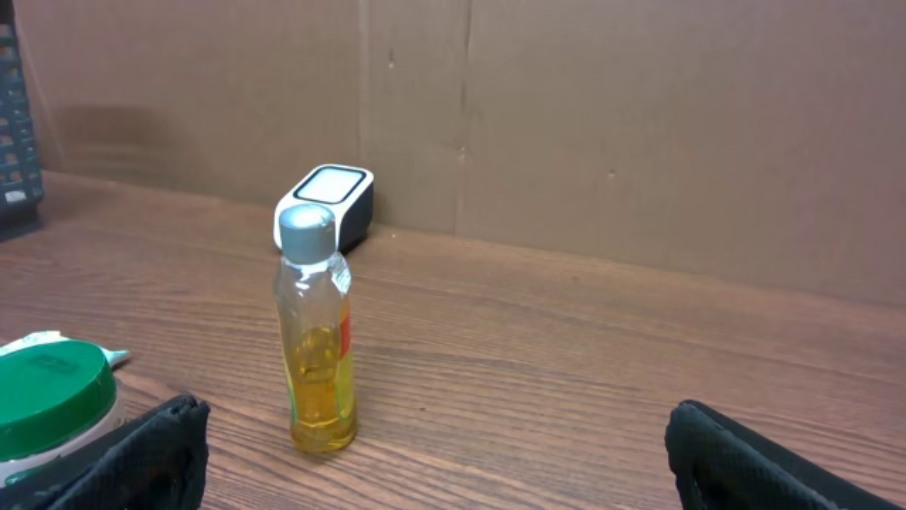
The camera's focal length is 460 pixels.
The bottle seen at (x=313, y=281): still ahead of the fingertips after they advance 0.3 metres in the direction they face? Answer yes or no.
No.
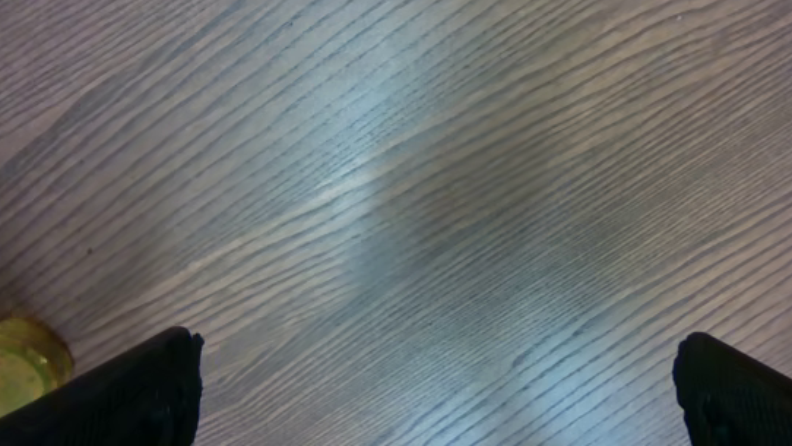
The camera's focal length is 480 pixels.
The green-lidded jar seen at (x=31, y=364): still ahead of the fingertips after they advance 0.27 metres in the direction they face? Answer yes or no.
No.
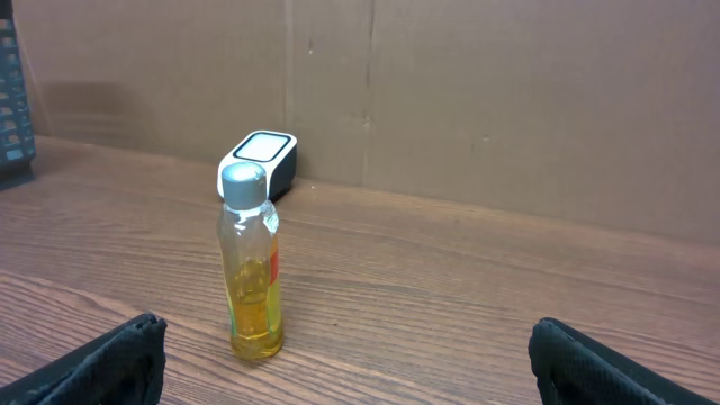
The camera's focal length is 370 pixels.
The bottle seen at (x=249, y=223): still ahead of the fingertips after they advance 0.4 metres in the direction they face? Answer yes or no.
No.
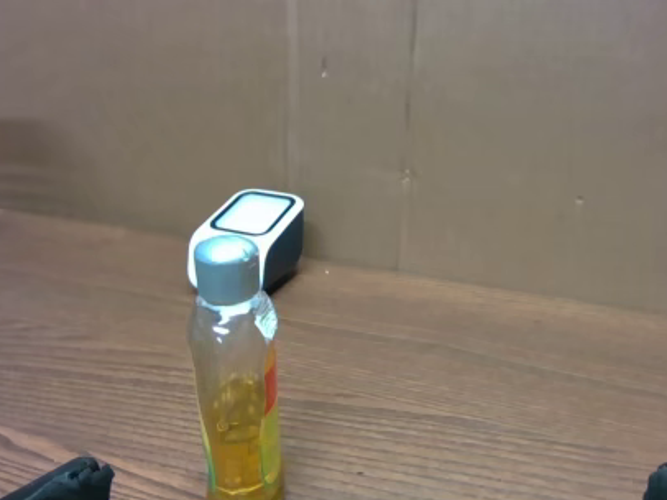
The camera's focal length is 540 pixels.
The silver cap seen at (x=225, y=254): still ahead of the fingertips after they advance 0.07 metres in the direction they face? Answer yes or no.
Yes.
